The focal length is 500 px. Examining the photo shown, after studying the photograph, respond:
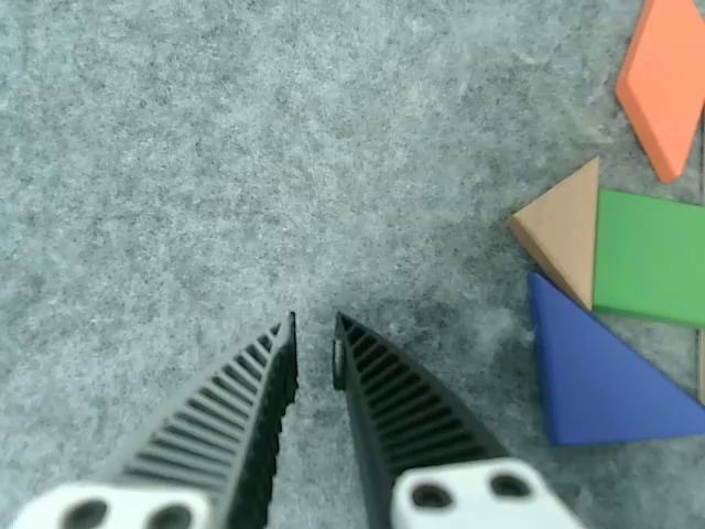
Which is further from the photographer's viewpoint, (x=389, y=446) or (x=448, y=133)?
(x=448, y=133)

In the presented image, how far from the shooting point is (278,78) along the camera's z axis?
0.170 metres

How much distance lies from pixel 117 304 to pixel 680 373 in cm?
17.1

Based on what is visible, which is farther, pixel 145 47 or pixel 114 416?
pixel 145 47

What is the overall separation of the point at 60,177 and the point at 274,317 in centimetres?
8.6

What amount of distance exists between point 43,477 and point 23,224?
79mm

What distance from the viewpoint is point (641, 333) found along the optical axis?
0.489 feet

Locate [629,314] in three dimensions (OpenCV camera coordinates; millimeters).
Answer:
(79, 13, 141)

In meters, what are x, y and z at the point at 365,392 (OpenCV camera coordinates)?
(0.003, 0.025, 0.100)

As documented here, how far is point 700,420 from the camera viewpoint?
0.132 metres

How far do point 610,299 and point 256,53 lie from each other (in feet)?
0.452

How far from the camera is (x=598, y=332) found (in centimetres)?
13.9

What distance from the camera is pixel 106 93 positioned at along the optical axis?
0.558ft

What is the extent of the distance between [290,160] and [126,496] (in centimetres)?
11.6

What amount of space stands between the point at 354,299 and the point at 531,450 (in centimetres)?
6.7

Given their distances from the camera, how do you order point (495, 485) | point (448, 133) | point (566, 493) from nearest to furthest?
point (495, 485)
point (566, 493)
point (448, 133)

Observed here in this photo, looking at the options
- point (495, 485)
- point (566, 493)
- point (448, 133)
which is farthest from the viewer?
point (448, 133)

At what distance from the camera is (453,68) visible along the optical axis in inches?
6.64

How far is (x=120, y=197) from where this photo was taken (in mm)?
162

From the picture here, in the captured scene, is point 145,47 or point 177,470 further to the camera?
point 145,47

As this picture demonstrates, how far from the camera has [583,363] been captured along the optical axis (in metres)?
0.138

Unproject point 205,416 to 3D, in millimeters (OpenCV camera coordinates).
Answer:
(-28, 28, 96)

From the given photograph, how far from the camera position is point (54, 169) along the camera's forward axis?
16.5 cm
